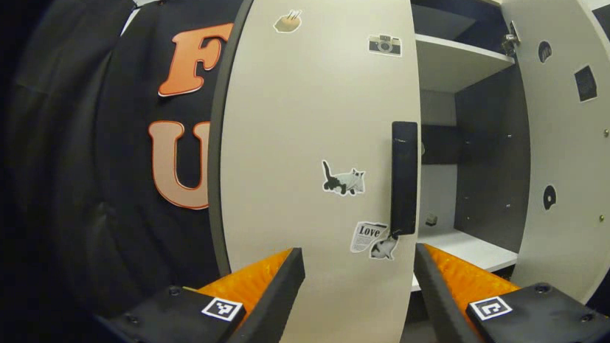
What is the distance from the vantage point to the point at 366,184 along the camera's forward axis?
274mm

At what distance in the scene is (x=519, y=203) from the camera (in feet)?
1.074

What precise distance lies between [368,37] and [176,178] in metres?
0.736

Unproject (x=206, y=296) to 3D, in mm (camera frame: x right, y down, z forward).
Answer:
(-49, 66, 88)

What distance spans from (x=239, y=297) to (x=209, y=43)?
880 millimetres

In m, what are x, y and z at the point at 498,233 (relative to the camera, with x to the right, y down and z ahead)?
(0.427, 0.185, 0.391)

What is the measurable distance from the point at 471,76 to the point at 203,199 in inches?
33.99

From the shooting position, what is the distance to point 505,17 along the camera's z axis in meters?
0.243

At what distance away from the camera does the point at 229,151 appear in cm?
28.2

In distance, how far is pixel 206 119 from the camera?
69.4 cm

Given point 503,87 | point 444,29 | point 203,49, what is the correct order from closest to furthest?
point 503,87 → point 444,29 → point 203,49

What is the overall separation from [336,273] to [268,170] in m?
0.173

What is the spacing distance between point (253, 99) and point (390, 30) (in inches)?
8.67

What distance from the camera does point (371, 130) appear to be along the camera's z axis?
0.270 m

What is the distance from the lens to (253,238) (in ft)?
0.944

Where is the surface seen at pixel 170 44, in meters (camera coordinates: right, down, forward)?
(-0.570, -0.515, 0.688)

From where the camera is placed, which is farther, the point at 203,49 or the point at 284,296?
the point at 203,49

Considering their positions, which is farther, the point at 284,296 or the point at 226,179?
the point at 226,179

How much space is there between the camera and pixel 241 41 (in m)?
0.273

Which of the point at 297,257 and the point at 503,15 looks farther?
the point at 503,15

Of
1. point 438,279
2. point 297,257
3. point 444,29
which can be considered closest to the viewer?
point 438,279

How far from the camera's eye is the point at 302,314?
29.2cm

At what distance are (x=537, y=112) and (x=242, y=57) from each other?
50.5 centimetres
